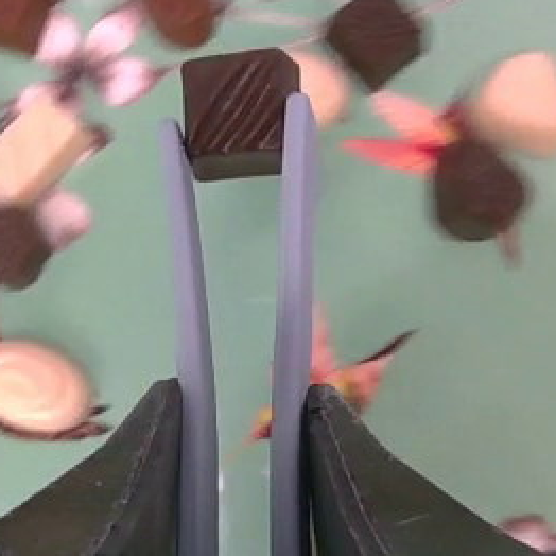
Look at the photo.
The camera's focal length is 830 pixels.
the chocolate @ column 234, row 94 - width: 2.2 centimeters.
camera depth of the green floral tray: 25.7 centimeters.
